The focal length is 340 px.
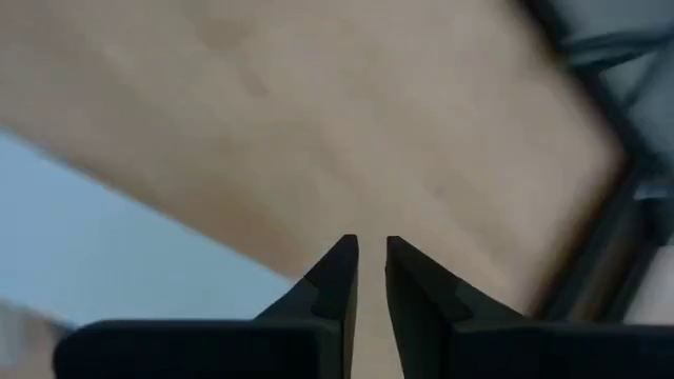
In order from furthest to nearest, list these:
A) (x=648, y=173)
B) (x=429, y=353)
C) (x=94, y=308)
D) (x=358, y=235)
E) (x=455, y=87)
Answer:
(x=648, y=173)
(x=455, y=87)
(x=358, y=235)
(x=94, y=308)
(x=429, y=353)

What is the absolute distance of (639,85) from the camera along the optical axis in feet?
0.940

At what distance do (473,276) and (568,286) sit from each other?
0.083 meters

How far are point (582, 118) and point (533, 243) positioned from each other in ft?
0.404

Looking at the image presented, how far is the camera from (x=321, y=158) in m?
0.220

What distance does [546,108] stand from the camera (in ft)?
0.928

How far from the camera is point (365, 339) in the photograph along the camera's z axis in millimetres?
223

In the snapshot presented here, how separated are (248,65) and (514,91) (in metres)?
0.207

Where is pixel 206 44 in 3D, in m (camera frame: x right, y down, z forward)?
(-0.079, -0.086, 0.201)

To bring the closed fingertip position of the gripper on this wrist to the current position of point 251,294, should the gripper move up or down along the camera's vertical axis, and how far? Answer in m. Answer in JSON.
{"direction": "down", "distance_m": 0.042}

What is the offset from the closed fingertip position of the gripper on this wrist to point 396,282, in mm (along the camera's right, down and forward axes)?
(4, 5, -21)

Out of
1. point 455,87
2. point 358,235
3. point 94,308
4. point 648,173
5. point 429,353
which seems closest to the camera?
point 429,353

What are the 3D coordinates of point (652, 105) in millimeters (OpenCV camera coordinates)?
(270, -73, 292)

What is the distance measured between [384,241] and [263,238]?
80mm

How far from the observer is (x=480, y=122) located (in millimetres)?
261

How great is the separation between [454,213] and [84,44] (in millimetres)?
249

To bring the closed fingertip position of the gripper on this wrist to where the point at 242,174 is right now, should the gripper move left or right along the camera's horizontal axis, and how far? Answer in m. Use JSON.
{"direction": "left", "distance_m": 0.068}

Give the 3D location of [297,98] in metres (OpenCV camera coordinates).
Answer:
(-0.027, -0.058, 0.217)

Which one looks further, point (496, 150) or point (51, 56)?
point (496, 150)

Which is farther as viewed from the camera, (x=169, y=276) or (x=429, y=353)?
(x=169, y=276)

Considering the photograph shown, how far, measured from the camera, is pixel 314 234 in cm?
21.6

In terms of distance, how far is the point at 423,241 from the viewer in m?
0.240

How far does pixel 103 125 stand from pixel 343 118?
13.7 centimetres

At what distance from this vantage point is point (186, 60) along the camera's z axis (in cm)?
19.7

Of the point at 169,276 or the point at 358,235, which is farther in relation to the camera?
the point at 358,235

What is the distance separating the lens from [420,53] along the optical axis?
247 mm

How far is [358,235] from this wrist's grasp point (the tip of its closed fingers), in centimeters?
11.6
